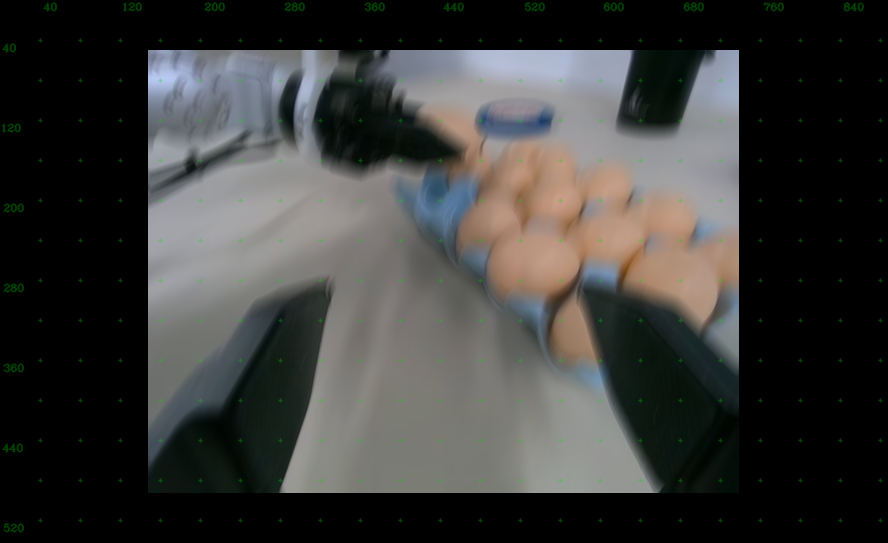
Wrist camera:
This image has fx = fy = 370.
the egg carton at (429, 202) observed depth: 0.296 m
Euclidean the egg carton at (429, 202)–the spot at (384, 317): 0.112 m
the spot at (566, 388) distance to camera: 0.180 m
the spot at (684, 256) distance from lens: 0.184 m
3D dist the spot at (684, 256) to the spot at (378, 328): 0.169 m
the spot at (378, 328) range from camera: 0.218 m
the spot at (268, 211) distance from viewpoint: 0.352 m
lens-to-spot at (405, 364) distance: 0.195 m
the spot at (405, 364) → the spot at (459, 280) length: 0.080 m
